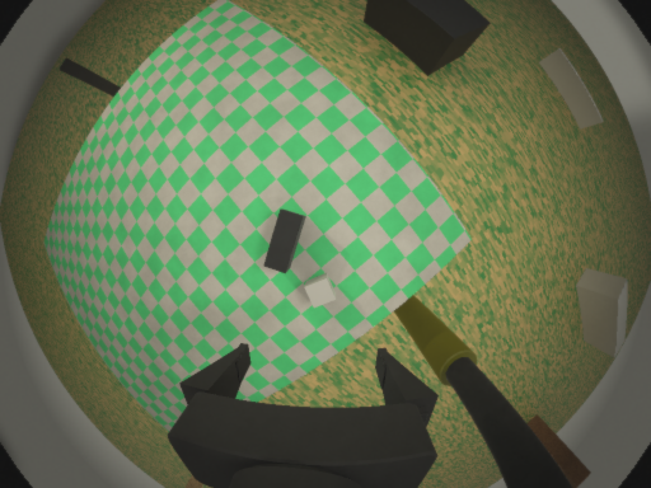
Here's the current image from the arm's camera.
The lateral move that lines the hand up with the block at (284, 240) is 5.1 centimeters left.
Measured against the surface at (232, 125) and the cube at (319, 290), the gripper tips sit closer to the cube at (319, 290).
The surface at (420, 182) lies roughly 31.9 centimeters from the fingertips.
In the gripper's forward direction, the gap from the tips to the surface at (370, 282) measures 22.5 centimeters.
